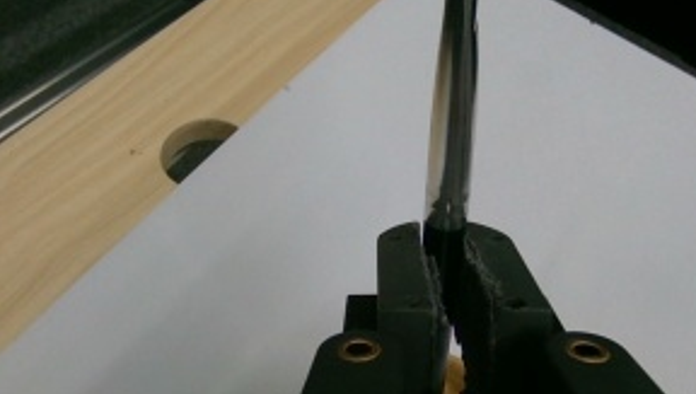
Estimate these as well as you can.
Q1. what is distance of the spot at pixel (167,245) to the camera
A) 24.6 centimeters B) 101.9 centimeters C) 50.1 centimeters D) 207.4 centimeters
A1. A) 24.6 centimeters

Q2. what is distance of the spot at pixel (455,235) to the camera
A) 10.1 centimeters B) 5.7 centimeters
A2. A) 10.1 centimeters

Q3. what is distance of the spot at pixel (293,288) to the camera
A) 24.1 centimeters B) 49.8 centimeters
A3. A) 24.1 centimeters

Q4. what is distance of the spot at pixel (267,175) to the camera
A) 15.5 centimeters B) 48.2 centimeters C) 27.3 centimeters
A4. C) 27.3 centimeters

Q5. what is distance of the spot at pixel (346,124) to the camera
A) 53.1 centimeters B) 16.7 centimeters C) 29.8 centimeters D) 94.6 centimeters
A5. C) 29.8 centimeters

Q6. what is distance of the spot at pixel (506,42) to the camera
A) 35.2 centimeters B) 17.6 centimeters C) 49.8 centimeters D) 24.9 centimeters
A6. A) 35.2 centimeters

